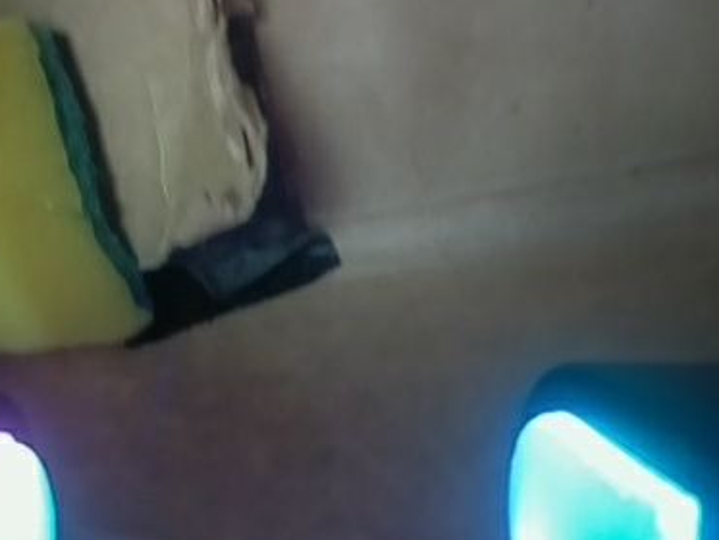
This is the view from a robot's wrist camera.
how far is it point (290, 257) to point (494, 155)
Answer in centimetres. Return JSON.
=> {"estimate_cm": 4.3}
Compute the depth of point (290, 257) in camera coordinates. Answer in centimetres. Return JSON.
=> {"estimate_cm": 12.7}
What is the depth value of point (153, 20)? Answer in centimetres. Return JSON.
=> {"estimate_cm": 10.7}
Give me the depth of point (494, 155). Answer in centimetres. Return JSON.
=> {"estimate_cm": 11.6}
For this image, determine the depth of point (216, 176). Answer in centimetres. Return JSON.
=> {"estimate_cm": 9.9}
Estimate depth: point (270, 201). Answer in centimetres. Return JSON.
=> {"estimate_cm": 12.4}
